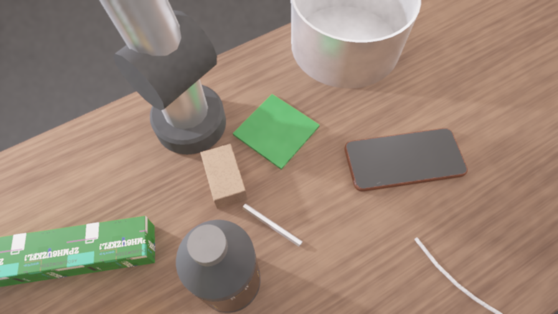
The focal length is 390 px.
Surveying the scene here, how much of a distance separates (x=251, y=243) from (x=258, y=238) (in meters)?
0.115

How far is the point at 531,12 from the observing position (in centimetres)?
63.4

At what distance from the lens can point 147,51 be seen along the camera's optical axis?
380 mm

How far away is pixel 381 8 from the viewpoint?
24.05 inches

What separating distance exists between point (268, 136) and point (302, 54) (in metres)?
0.130

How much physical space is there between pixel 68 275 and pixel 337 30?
49.7 cm

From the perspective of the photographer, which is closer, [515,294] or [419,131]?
[515,294]

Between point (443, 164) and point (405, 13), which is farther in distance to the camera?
point (405, 13)

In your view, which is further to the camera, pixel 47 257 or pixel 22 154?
pixel 22 154

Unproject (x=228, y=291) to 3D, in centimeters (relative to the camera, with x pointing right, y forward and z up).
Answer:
(-4.3, 33.1, -11.3)

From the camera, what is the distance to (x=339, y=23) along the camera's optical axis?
2.032 feet

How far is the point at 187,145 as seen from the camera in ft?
1.616

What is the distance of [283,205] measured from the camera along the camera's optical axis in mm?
485

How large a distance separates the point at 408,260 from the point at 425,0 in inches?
17.06

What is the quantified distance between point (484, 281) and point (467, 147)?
0.171m

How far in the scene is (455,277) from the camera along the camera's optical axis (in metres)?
0.444

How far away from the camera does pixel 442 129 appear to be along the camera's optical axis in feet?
1.718

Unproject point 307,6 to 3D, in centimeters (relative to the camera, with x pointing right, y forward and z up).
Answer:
(4.4, 60.8, 23.2)

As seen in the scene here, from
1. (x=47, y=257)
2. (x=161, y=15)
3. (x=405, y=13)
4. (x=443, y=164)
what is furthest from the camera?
(x=405, y=13)

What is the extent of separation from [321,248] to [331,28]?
345mm

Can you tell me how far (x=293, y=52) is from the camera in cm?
58.9

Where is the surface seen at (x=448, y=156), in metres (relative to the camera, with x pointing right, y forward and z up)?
(0.218, 0.505, 0.000)

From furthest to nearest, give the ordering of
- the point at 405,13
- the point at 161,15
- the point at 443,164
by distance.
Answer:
the point at 405,13
the point at 443,164
the point at 161,15
